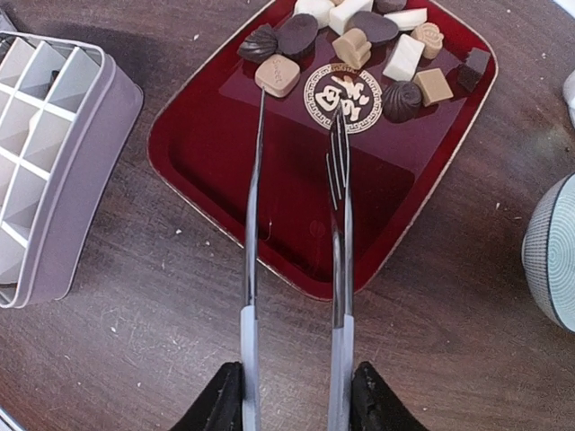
Which border of the image, left or right, is farther from the dark chocolate located at (x=402, y=98)?
Answer: left
Coming at the dark chocolate located at (x=402, y=98) from the side nearest the gripper: is that from the left or right in the image?
Answer: left
